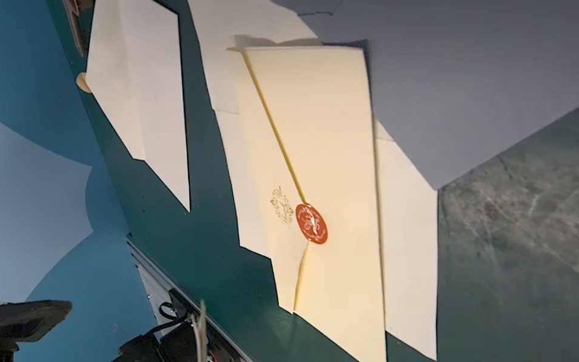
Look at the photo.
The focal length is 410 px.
[request] Camera distance of the spot at (333, 297)? (Unit: cm)
[reply] Approx. 31.0 cm.
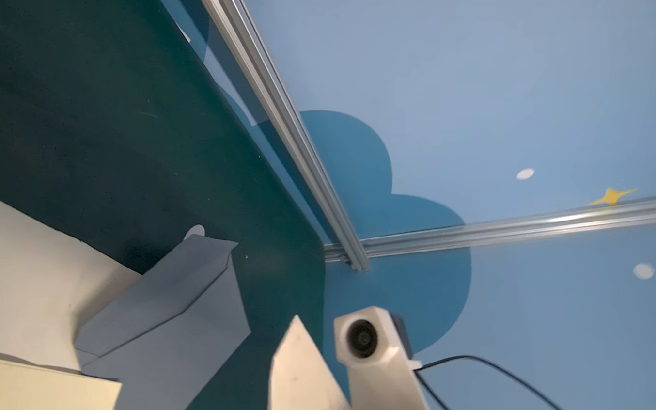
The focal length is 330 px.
[request] Camera distance of the spot at (353, 236)? (Unit: cm)
[reply] Approx. 68.9 cm.
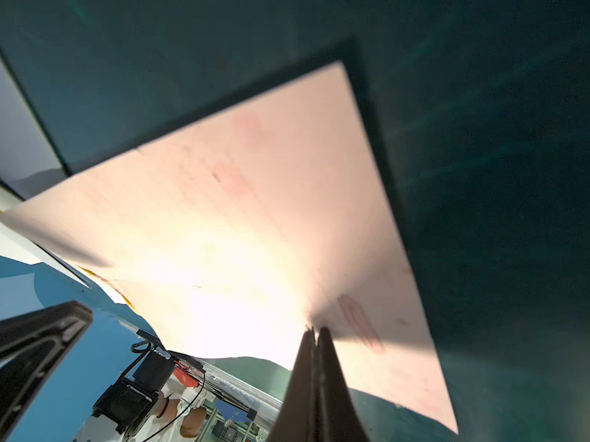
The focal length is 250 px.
[request] Camera distance of the spot at (553, 398)? (Unit: cm)
[reply] Approx. 6.2 cm.
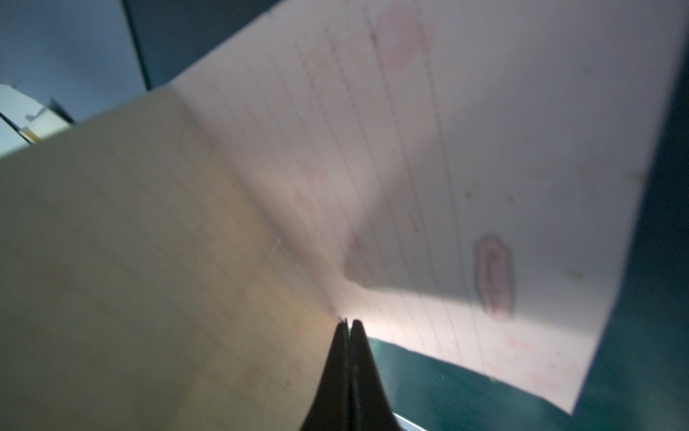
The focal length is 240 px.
[request] Camera distance of the spot at (551, 290)? (Unit: cm)
[reply] Approx. 6.1 cm.
